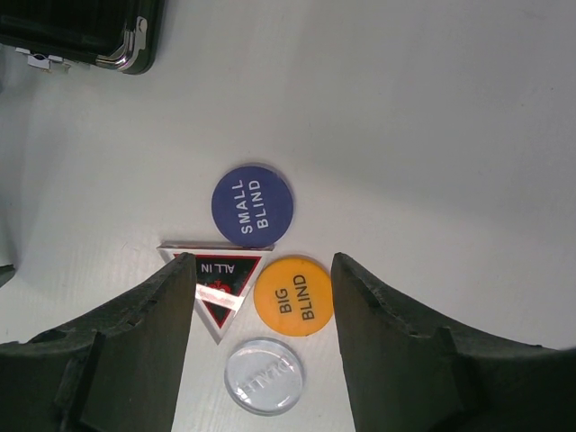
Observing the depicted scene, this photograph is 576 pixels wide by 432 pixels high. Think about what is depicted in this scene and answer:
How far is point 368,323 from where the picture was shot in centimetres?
9.8

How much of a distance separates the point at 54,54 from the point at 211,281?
149 mm

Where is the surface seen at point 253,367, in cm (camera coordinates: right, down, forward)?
(-2.2, 9.5, 24.2)

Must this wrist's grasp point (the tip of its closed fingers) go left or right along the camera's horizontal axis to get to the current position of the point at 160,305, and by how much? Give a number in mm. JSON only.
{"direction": "left", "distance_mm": 22}

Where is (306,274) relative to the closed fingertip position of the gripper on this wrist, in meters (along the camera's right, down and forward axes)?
(0.020, 0.017, 0.077)

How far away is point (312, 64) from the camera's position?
0.679 feet

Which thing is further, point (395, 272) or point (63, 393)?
point (395, 272)

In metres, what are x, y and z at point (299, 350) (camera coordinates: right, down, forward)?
(0.007, 0.083, 0.239)

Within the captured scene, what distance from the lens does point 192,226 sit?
232 millimetres

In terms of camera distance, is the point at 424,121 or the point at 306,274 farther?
the point at 306,274

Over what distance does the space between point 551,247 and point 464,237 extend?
0.044 m

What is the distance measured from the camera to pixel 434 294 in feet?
0.728

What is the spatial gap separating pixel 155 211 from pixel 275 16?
0.427ft

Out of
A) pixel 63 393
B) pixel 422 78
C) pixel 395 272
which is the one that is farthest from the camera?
pixel 395 272

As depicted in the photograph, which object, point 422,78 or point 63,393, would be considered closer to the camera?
point 63,393

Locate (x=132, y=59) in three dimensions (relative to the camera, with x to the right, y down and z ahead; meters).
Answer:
(-0.077, -0.077, 0.187)

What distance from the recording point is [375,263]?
0.730ft

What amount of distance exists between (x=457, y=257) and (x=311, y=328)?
0.091m

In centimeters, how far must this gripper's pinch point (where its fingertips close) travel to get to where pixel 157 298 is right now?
6.0

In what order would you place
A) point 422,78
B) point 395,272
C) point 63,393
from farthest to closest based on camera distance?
point 395,272
point 422,78
point 63,393

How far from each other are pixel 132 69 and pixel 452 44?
162mm

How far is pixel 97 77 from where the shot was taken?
8.76 inches

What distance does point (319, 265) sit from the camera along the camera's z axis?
22.7cm

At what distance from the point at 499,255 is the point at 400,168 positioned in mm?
71

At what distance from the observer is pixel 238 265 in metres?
0.231

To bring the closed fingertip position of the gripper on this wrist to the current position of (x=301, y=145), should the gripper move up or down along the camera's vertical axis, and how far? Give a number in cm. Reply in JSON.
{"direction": "up", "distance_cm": 5.6}

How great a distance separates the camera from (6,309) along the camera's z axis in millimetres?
262
